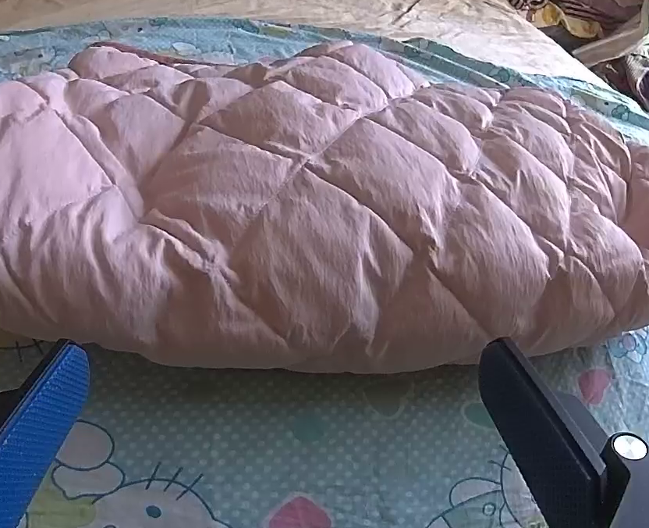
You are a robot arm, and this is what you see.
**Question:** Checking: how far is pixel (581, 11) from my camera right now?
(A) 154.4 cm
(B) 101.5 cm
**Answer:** (A)

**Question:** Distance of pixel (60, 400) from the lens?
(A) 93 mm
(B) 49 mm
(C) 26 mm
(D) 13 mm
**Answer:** (A)

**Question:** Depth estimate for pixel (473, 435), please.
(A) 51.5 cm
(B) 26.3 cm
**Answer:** (B)

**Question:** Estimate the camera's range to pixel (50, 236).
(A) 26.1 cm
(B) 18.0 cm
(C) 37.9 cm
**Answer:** (B)

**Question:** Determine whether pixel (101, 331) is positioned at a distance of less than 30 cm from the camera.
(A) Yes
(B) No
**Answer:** (A)

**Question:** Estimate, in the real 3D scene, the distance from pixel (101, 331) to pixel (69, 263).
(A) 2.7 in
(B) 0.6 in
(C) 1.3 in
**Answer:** (C)

